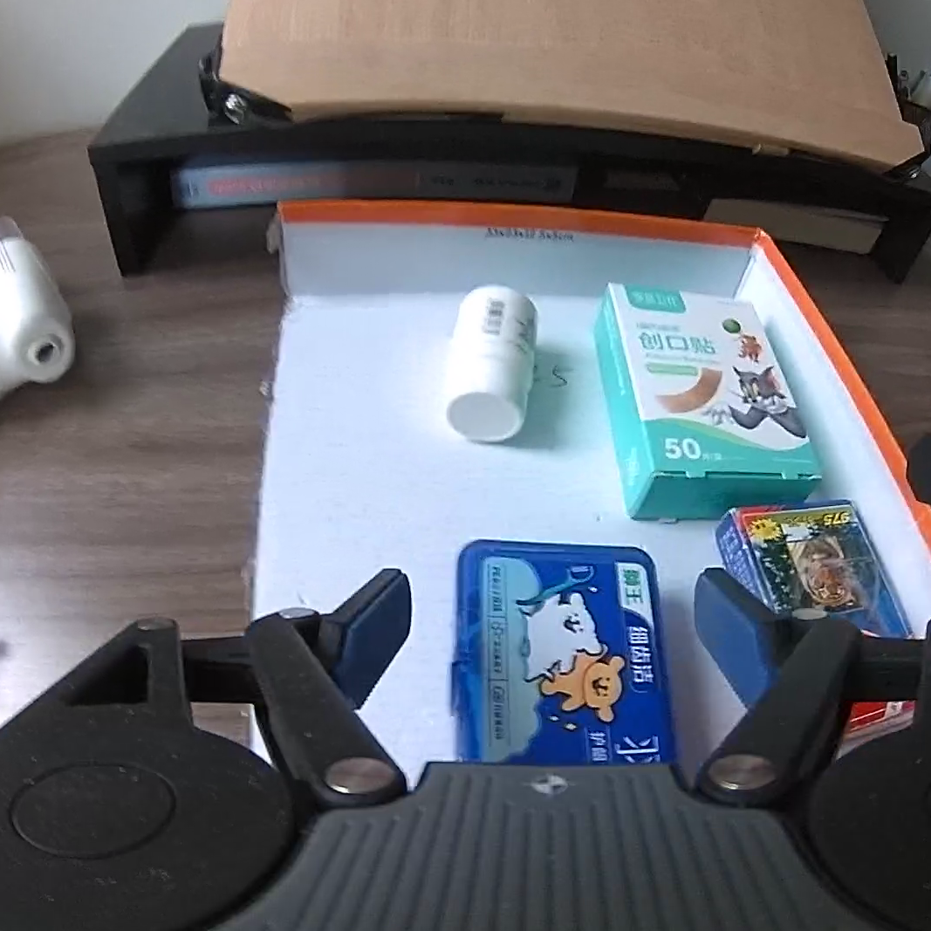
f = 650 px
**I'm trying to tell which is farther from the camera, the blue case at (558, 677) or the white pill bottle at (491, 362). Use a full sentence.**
From the camera's viewpoint, the farther of the blue case at (558, 677) and the white pill bottle at (491, 362) is the white pill bottle.

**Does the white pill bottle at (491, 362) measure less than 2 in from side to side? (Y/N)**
Y

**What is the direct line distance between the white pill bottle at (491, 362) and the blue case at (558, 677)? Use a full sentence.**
Measured point to point, the white pill bottle at (491, 362) and the blue case at (558, 677) are 4.4 in apart.

